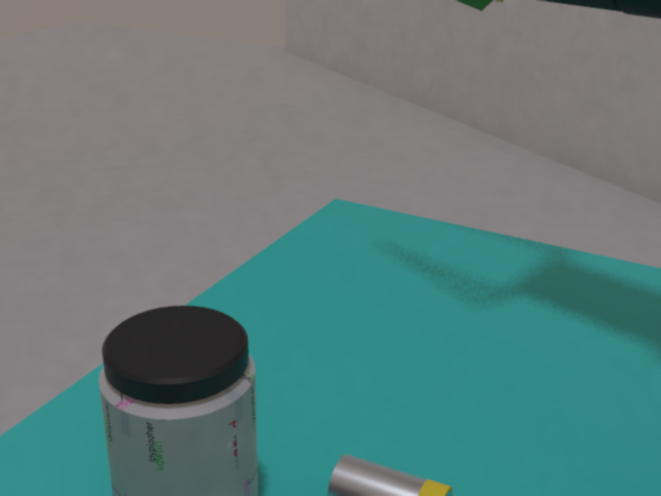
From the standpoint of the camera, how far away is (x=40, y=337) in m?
2.248

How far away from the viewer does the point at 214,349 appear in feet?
1.386

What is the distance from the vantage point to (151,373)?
40.2 cm

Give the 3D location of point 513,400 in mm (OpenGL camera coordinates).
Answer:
(123, -102, -575)

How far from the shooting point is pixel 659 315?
68.3cm

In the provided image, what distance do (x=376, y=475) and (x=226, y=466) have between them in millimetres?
82

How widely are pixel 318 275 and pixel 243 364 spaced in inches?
12.35

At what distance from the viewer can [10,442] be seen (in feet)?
1.710

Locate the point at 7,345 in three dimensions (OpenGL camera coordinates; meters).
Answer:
(-0.857, -0.260, -2.204)

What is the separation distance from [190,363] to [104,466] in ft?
0.449

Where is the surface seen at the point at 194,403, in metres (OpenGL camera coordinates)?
(-0.066, -0.076, -0.407)

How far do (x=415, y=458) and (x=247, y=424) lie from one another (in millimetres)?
132

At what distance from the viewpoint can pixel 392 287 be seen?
71.6 centimetres

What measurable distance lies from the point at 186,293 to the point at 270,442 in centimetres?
199.2

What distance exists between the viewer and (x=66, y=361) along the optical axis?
2.144 metres

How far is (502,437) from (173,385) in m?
0.237

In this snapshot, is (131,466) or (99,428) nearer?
(131,466)

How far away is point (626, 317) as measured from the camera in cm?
67.9

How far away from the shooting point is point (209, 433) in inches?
16.27
